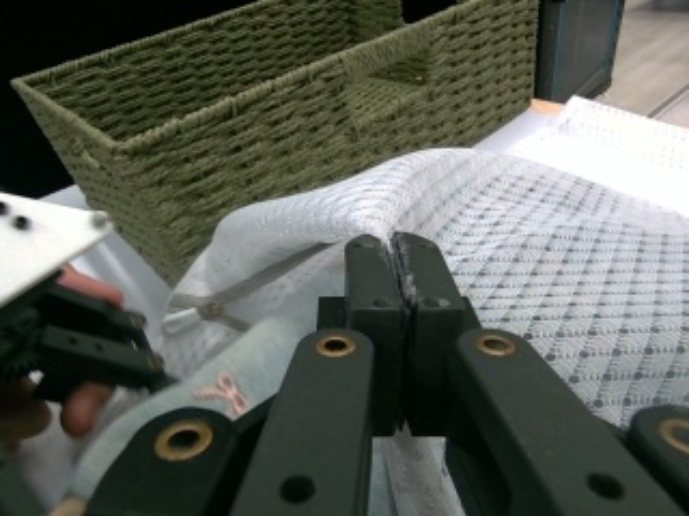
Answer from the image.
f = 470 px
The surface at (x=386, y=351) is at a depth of 8 cm.
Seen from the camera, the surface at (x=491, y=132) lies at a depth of 42 cm.
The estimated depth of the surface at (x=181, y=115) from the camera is 49 cm.
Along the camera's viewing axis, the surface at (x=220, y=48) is 48 cm out.
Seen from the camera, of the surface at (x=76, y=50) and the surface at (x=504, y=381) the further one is the surface at (x=76, y=50).
